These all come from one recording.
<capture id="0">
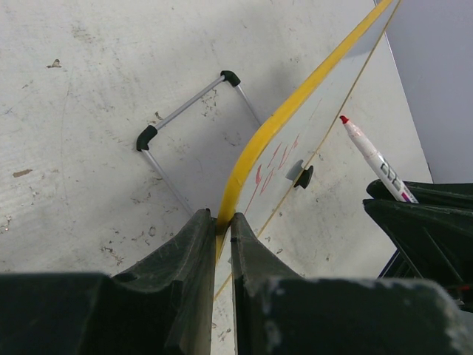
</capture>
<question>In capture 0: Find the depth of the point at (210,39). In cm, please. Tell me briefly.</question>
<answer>Close to 36.9 centimeters.</answer>
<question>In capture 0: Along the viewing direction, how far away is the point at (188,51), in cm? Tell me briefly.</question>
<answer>Estimated at 34.7 centimeters.</answer>
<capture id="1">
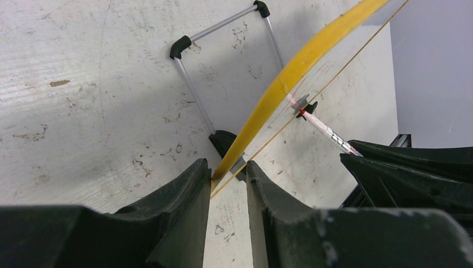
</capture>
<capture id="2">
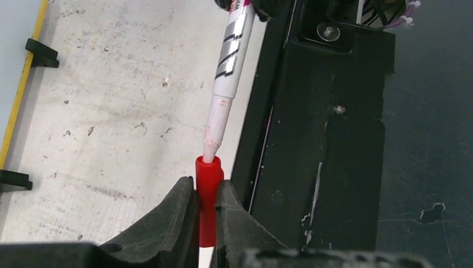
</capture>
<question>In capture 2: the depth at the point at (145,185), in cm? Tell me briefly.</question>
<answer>The camera is 33.2 centimeters from the point at (145,185).</answer>
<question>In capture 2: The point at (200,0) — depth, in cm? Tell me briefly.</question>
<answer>Roughly 43.0 centimeters.</answer>
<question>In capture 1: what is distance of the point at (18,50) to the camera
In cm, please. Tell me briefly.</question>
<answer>The point at (18,50) sits about 16.2 centimeters away.</answer>
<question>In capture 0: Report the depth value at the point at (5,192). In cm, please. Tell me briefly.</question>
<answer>The point at (5,192) sits about 22.4 centimeters away.</answer>
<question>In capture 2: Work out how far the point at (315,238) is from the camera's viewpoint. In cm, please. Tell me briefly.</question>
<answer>That's 33.7 centimeters.</answer>
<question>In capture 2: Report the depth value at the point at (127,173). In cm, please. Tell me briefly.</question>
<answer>Approximately 33.4 centimeters.</answer>
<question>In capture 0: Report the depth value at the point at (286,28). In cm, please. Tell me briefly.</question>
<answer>Depth: 46.5 centimeters.</answer>
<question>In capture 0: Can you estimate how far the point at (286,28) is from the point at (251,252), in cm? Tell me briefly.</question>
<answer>They're about 44.6 centimeters apart.</answer>
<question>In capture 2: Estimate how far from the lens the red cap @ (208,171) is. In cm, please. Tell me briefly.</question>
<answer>13.7 centimeters, roughly.</answer>
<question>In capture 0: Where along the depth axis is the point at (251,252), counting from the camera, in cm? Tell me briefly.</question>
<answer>Depth: 9.3 centimeters.</answer>
